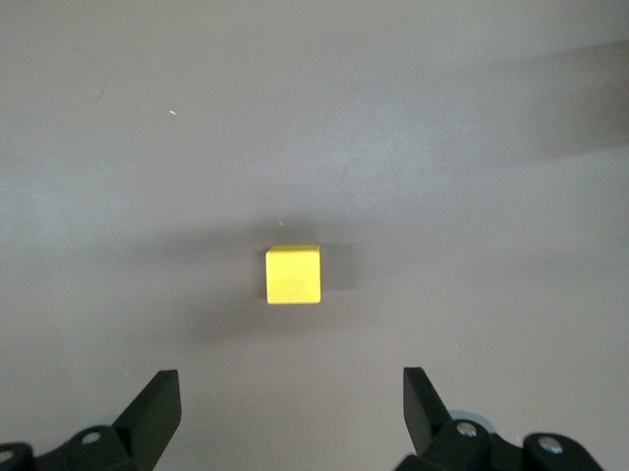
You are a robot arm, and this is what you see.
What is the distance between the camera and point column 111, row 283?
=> approx. 40.4 centimetres
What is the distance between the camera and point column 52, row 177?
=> approx. 39.2 centimetres
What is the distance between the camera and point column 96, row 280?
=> approx. 40.4 centimetres
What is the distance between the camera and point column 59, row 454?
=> approx. 10.1 centimetres
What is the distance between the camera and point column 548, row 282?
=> approx. 40.1 centimetres
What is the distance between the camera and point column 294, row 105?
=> approx. 38.2 centimetres
